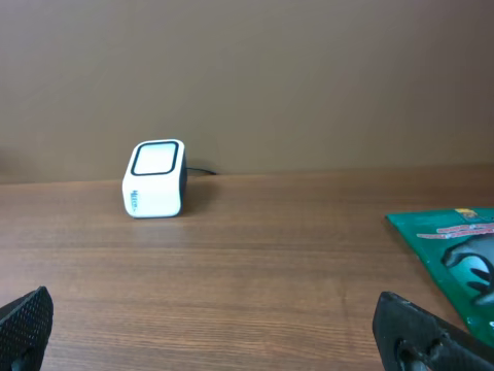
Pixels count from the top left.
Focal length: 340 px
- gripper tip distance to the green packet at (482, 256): 0.38 m
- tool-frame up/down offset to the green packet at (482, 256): down: 0.14 m
